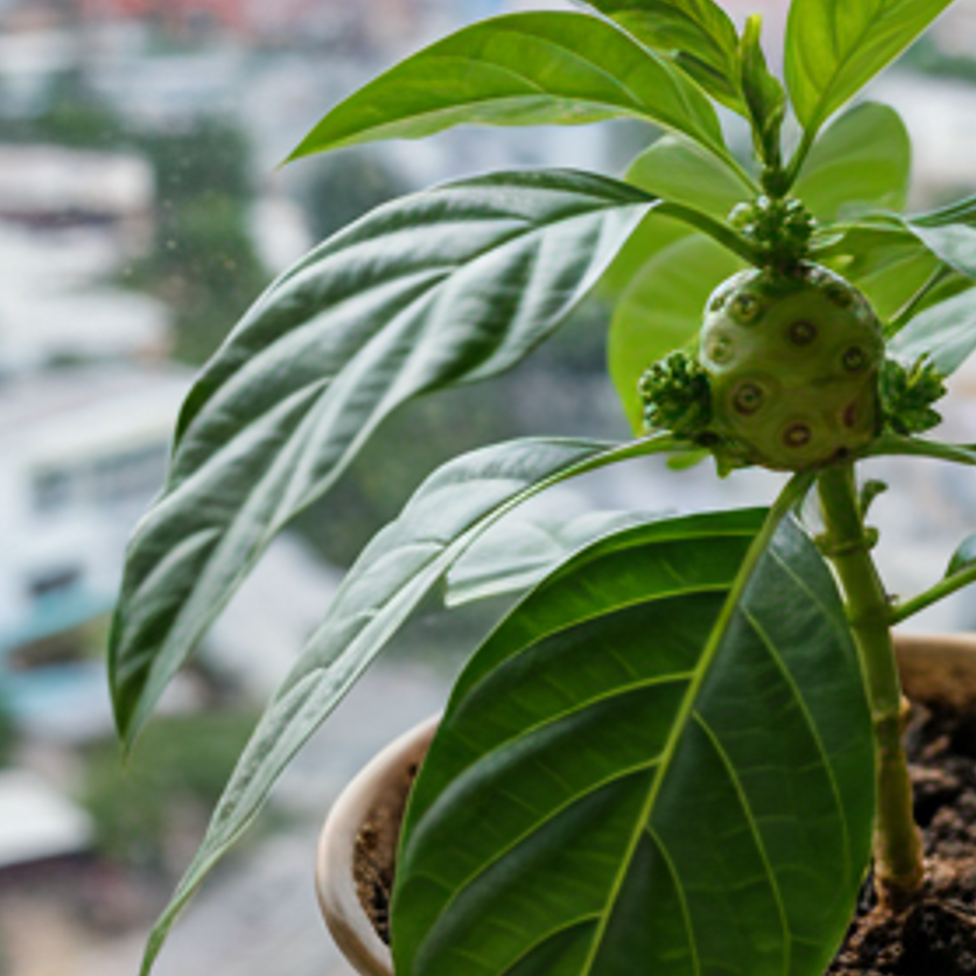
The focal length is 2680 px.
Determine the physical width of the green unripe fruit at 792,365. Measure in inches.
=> Best guess: 1.6in.
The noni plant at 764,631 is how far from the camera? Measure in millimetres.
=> That's 527mm.
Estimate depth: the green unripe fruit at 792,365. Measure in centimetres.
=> 54.0cm, roughly.
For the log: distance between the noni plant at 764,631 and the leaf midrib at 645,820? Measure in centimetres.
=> Best guess: 4.7cm.
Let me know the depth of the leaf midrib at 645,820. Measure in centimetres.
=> Maybe 50.3cm.
